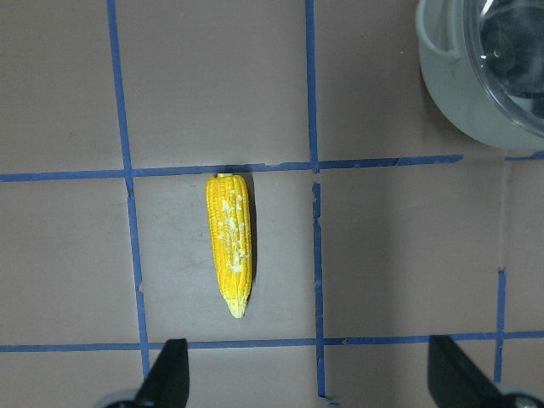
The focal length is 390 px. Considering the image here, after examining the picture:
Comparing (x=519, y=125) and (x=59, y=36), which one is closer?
(x=519, y=125)

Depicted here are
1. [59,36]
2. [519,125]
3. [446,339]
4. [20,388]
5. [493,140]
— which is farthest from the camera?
[20,388]

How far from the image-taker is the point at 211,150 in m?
0.49

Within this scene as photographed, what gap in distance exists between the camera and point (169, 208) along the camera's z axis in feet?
1.66

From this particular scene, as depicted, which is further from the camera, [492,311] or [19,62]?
[492,311]

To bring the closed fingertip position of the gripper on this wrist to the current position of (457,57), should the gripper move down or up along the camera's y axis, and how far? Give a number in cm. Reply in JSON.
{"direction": "up", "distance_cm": 20.0}

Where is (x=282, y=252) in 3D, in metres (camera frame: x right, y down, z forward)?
(0.011, 0.060, 0.512)

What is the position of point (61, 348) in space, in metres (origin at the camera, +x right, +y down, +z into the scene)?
(-0.292, 0.196, 0.540)

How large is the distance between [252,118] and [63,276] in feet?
1.07

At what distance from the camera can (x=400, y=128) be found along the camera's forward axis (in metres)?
0.48

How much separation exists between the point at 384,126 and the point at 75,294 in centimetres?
45.9

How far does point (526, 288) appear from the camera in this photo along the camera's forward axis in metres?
0.51

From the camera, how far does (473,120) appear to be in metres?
0.41

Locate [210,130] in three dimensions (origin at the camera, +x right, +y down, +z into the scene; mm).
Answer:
(-79, -94, 491)

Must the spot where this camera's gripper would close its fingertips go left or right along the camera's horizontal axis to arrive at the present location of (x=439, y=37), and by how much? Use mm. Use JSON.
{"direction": "right", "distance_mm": 156}

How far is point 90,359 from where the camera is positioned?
54.2 centimetres

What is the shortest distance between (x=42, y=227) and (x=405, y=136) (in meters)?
0.48

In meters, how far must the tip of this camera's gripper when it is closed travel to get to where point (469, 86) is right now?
0.34

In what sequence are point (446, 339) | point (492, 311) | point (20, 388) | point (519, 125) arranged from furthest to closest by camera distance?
point (20, 388), point (492, 311), point (519, 125), point (446, 339)

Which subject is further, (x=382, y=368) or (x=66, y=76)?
(x=382, y=368)

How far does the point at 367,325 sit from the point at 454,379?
0.42 meters

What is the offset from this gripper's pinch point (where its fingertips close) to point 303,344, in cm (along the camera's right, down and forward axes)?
(2.7, 13.0, 37.0)

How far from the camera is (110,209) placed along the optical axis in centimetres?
50.9

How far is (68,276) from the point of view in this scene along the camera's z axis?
524 mm

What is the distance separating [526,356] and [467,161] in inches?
10.95

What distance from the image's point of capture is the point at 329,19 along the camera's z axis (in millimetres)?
467

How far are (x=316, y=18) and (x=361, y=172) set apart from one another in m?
0.19
